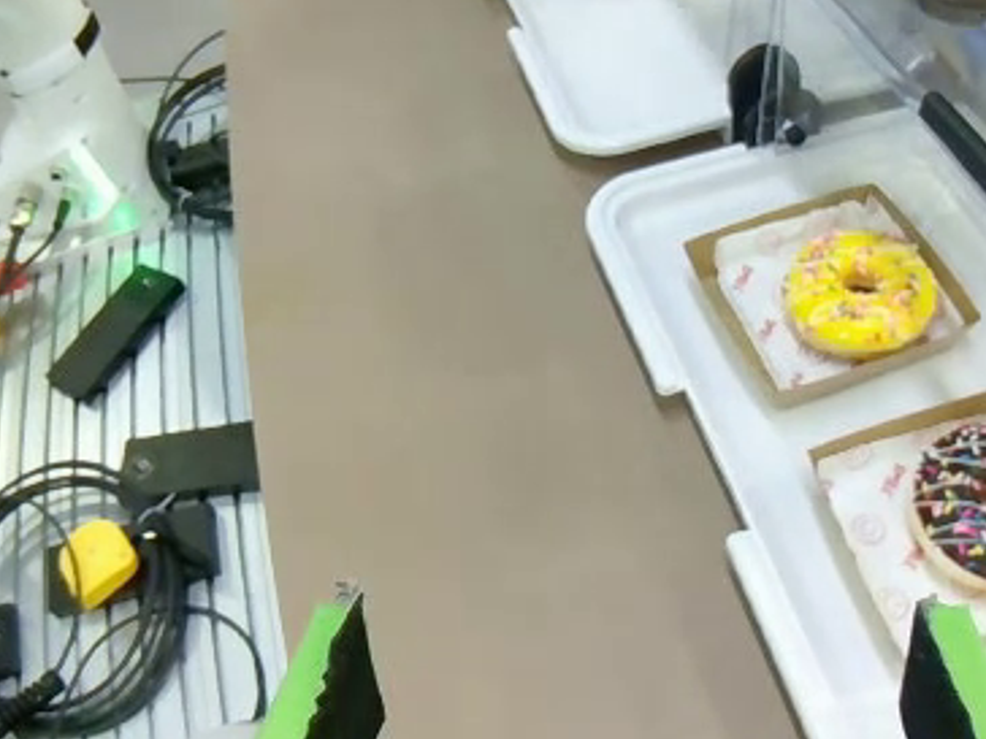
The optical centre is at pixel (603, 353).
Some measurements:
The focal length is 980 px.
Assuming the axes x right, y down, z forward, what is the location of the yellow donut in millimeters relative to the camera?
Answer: (156, -39, 592)
